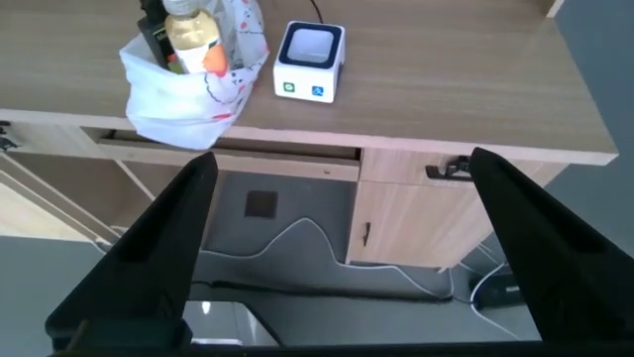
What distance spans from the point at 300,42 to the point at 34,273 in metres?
1.268

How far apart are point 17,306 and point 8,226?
10.62 inches

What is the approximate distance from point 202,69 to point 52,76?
354mm

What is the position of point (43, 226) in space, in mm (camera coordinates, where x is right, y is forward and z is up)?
(-861, 1006, -155)

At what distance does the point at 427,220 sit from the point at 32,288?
1310mm

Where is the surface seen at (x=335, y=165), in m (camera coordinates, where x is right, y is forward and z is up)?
(0.038, 0.592, 0.023)

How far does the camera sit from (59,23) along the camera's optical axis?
0.663 metres

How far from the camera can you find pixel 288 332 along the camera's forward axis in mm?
995

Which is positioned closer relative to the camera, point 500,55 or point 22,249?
point 500,55

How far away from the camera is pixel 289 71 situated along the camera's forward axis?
0.494m

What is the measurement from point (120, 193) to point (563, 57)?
1.266 m

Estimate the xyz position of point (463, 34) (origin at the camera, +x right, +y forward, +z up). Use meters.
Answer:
(0.278, 0.595, 0.269)

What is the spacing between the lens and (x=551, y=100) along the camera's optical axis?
0.494 meters

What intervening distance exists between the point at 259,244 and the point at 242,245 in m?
0.061

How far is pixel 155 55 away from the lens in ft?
1.687

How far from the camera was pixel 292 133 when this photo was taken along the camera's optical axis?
0.499 metres

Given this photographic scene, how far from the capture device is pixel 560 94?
1.640 feet

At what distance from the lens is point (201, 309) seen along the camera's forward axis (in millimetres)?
821

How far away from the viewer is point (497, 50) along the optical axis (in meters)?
0.566

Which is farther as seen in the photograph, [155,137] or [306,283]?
[306,283]

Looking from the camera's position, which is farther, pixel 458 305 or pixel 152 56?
pixel 458 305
